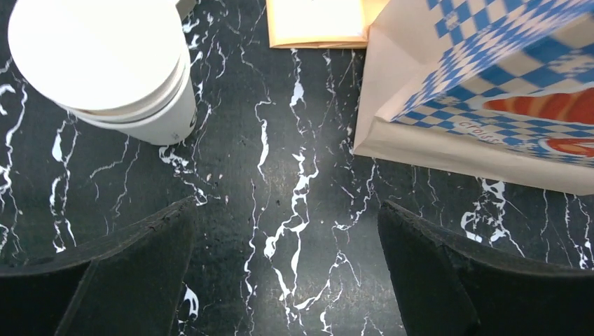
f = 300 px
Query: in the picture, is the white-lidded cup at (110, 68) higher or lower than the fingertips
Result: higher
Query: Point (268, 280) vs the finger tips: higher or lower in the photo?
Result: lower
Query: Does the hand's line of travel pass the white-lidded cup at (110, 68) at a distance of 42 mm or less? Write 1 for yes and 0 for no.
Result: 0
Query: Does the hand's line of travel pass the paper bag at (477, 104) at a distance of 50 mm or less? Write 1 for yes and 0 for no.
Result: 0
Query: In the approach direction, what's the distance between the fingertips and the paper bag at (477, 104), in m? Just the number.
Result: 0.049
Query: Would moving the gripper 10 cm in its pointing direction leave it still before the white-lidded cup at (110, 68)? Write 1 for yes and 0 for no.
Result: 0
